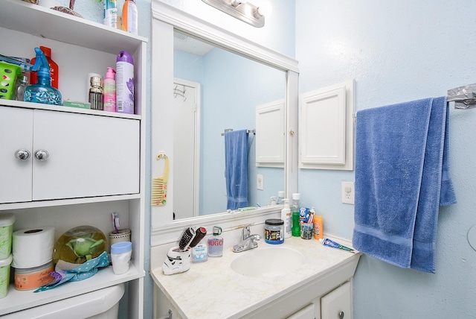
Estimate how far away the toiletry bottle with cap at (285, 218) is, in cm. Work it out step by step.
Edges: (285, 198), (286, 238)
Physical size ~ 24.2 cm
Size in pixels = sqrt((286 - 285)**2 + (238 - 198)**2) = 40 px
Focal length ~ 220 px
Distance = focal length * physical size / size in pixels = 220 * 24.2 / 40 = 133.1 cm
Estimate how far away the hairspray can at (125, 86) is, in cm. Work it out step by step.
Edges: (125, 50), (124, 113)
Physical size ~ 21.2 cm
Size in pixels = sqrt((125 - 124)**2 + (113 - 50)**2) = 63 px
Distance = focal length * physical size / size in pixels = 220 * 21.2 / 63 = 74.0 cm
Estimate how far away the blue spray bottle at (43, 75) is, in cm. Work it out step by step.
Edges: (39, 47), (39, 103)
Physical size ~ 16.0 cm
Size in pixels = 103 - 47 = 56 px
Distance = focal length * physical size / size in pixels = 220 * 16.0 / 56 = 62.9 cm
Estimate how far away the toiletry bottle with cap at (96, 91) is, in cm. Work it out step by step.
Edges: (95, 76), (95, 109)
Physical size ~ 11.3 cm
Size in pixels = 109 - 76 = 33 px
Distance = focal length * physical size / size in pixels = 220 * 11.3 / 33 = 75.3 cm
